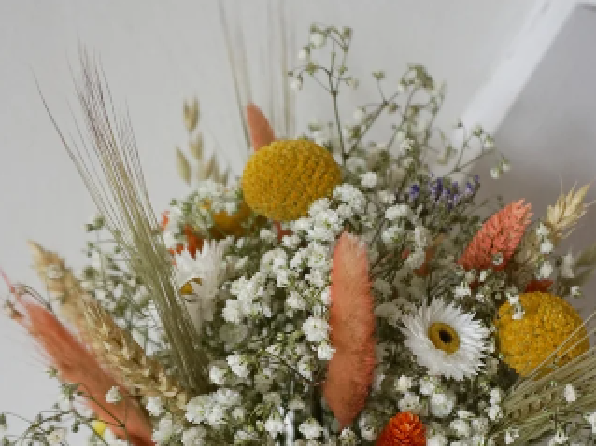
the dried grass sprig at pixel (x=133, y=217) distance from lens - 15.2 inches
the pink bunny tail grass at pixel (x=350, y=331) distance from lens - 15.1 inches
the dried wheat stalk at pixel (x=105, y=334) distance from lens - 14.5 inches
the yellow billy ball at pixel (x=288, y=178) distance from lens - 16.7 inches
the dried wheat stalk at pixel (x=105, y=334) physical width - 0.5 inches
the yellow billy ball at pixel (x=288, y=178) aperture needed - 1.5 inches
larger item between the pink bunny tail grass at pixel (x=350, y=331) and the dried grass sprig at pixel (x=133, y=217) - the dried grass sprig
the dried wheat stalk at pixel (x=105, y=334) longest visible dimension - 3.1 inches
